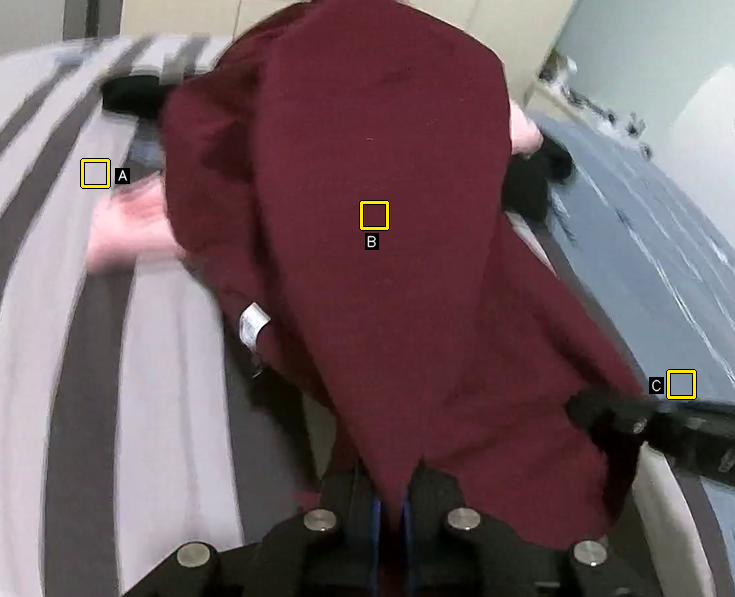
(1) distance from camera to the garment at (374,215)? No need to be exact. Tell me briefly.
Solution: Around 14 cm.
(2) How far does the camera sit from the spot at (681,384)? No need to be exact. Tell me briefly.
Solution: I'd estimate 31 cm.
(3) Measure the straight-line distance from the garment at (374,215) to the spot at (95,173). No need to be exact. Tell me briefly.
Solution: Somewhere around 30 cm.
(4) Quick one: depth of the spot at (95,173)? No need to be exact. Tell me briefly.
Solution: Roughly 29 cm from the viewpoint.
